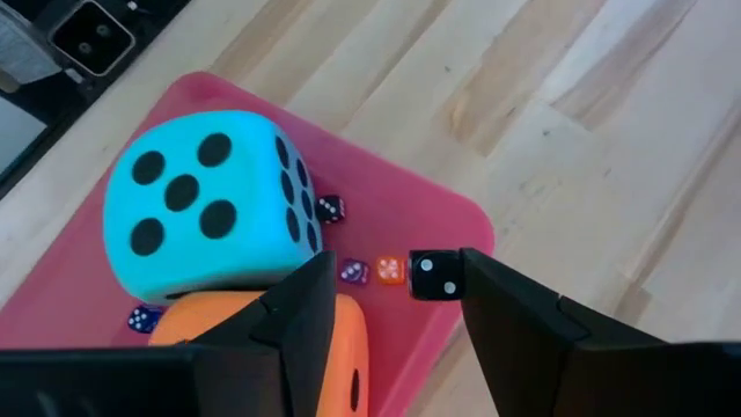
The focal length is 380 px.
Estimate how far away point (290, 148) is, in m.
0.20
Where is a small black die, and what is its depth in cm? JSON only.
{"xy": [435, 265], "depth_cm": 10.0}
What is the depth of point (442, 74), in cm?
25.0
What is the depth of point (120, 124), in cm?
28.8
